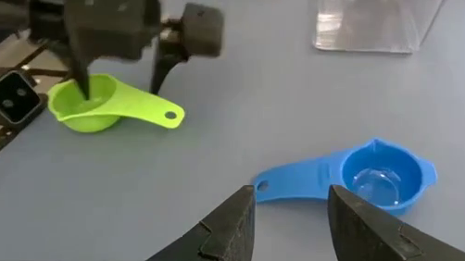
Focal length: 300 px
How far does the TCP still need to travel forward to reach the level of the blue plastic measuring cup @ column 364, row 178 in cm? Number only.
13.0
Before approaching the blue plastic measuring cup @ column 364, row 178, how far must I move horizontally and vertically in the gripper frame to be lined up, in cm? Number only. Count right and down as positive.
[6.9, 5.0]
